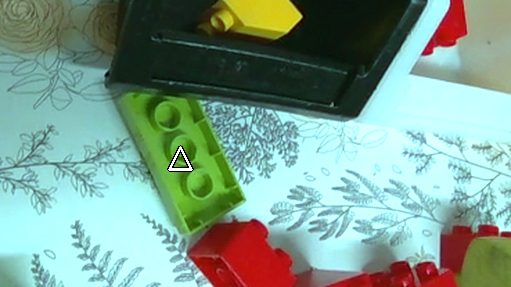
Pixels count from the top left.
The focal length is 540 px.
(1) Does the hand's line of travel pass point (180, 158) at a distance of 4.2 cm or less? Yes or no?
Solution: No.
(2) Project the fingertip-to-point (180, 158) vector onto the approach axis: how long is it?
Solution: Roughly 12.4 cm.
